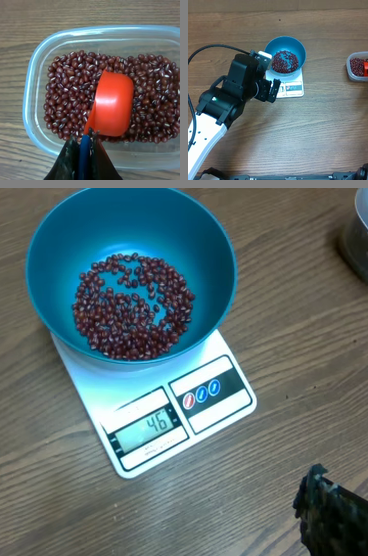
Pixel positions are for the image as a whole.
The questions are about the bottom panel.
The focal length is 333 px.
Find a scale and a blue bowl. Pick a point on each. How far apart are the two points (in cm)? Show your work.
Scale: pixel (108, 396), depth ≈ 31.7 cm
Blue bowl: pixel (57, 259), depth ≈ 30.1 cm
Difference across the image ≈ 13.4 cm
Depth difference = 31.7 - 30.1 = 1.6 cm
Straight-line distance = √(difference across the image² + depth difference²) = √(13.4² + 1.6²) = 13.5 cm
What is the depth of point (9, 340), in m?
0.351
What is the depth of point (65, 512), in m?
0.305
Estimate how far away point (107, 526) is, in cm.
30.3
